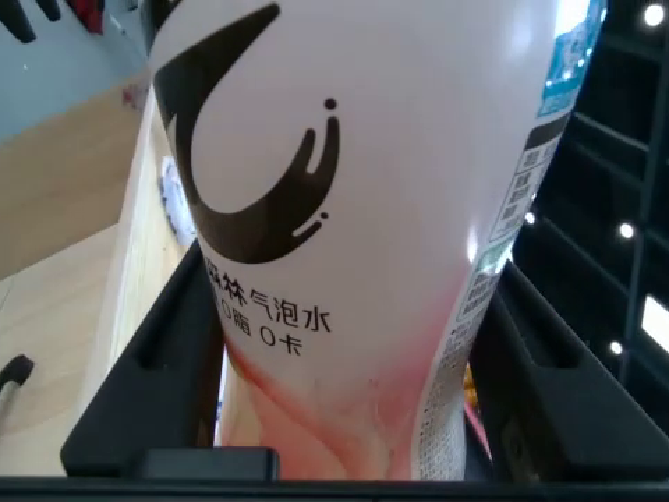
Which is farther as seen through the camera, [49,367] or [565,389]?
[49,367]

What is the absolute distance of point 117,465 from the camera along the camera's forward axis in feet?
0.204

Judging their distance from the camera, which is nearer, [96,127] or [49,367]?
[49,367]

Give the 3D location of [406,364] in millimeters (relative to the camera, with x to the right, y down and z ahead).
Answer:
(12, 19, 78)

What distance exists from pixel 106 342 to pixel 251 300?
30.3 cm

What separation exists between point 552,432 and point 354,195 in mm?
47

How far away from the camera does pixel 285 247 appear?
0.065 metres

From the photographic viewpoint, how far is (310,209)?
61mm

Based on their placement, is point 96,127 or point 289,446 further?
point 96,127

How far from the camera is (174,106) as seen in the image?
0.061 metres

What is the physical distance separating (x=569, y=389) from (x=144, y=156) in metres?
0.616

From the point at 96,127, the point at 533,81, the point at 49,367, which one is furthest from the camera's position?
the point at 96,127

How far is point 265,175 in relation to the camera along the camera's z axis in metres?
0.059

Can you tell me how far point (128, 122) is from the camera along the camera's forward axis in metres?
1.126

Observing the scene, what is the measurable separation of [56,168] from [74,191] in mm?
72

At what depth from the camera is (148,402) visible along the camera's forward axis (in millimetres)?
72

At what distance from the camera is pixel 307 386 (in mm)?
80

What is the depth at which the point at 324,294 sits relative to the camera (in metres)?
0.068

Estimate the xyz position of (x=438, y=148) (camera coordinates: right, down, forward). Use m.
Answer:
(0.012, -0.012, 0.055)

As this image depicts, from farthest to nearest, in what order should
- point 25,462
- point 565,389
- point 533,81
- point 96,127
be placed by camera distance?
point 96,127 > point 25,462 > point 565,389 > point 533,81

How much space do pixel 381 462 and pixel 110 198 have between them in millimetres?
1273

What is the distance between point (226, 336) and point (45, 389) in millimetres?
305

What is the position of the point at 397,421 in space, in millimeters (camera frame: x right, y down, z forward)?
(12, 32, 86)
